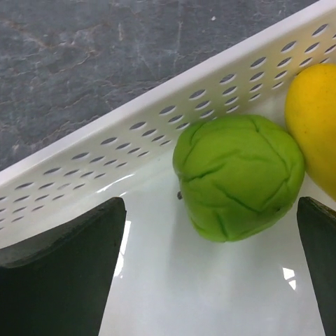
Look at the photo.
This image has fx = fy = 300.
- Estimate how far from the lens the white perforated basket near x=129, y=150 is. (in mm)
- 162 mm
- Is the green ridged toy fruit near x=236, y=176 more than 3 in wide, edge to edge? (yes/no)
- no
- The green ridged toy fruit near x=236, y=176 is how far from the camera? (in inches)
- 5.4 in
